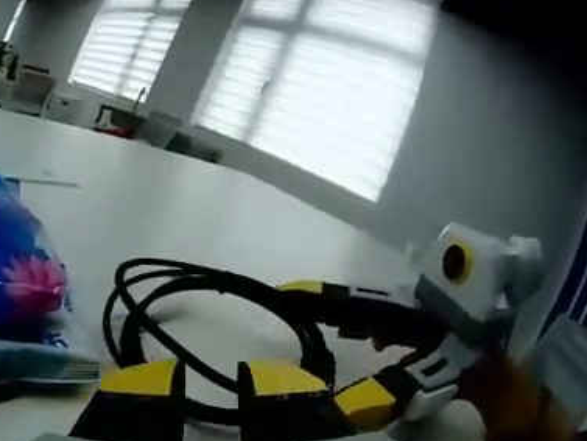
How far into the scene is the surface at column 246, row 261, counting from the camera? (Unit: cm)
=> ~42.4 cm
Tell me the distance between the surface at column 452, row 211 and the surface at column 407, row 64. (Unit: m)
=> ~1.081 m
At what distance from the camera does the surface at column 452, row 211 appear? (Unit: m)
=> ~2.053 m
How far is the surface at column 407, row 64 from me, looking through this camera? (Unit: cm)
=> ~215.1 cm
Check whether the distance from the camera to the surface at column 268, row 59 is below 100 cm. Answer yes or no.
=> No
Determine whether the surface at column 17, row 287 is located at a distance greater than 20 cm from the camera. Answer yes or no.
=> No
